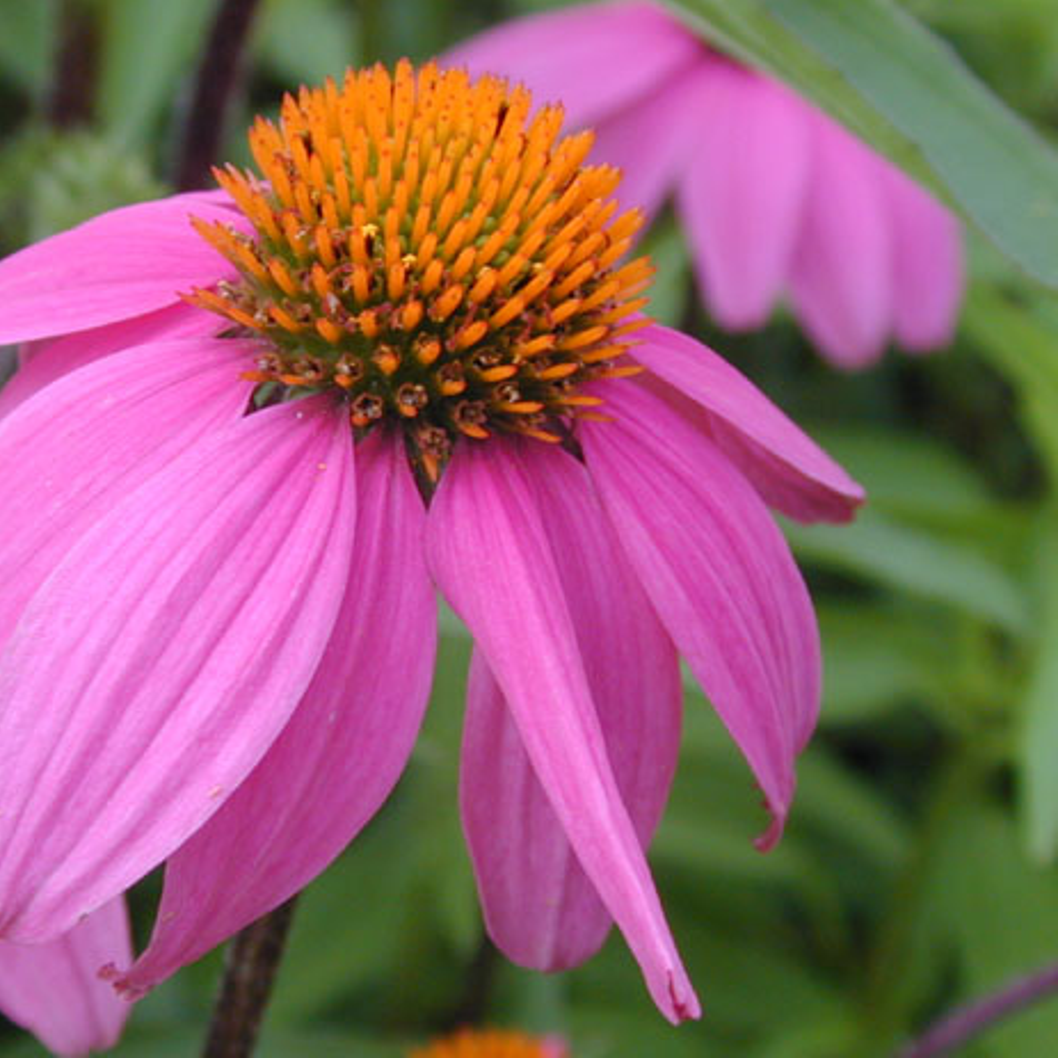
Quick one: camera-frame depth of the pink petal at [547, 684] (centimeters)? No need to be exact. 18 cm from the camera.
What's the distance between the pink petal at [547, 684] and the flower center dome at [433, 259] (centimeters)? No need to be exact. Estimated: 4 cm.
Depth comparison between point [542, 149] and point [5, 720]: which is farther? Looks like point [542, 149].
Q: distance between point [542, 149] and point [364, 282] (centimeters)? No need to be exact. 2 cm or so.
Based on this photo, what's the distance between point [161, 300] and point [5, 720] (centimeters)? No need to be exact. Approximately 4 cm.
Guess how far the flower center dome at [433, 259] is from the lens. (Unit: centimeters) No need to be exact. The depth is 20 cm.
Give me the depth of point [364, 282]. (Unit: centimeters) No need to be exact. It's roughly 20 cm from the lens.
